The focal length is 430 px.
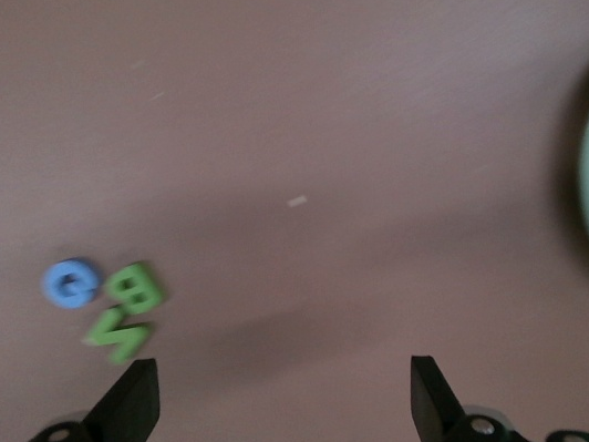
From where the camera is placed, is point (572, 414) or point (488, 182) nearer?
point (488, 182)

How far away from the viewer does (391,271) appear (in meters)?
0.276

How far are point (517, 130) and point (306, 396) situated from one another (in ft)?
0.725

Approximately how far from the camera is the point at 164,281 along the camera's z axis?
28.6cm

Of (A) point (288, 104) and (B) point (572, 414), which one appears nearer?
(A) point (288, 104)

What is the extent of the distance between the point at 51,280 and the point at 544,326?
32.2 centimetres

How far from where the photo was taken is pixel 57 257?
0.288 m

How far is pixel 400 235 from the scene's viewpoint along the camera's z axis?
0.271m

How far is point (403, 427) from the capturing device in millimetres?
294

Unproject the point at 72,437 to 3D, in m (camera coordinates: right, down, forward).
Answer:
(-0.054, 0.052, 0.107)

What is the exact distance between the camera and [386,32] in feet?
0.823

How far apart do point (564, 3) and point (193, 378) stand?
333 mm

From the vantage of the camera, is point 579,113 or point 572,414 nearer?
point 579,113

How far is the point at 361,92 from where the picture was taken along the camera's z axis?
25.8 centimetres

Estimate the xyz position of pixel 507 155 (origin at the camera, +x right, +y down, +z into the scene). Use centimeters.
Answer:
(13.2, -4.1, 25.8)

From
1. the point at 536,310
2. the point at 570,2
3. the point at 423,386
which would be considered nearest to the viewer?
the point at 423,386

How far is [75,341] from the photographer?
0.297 metres

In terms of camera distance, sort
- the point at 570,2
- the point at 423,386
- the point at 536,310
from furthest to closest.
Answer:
the point at 536,310 > the point at 570,2 > the point at 423,386

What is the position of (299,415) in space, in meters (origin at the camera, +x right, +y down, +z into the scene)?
(0.004, 0.134, 0.297)

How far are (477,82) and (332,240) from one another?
0.432 ft

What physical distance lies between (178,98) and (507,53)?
202 mm

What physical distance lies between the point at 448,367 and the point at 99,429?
23.3cm

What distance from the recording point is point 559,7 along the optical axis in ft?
0.793
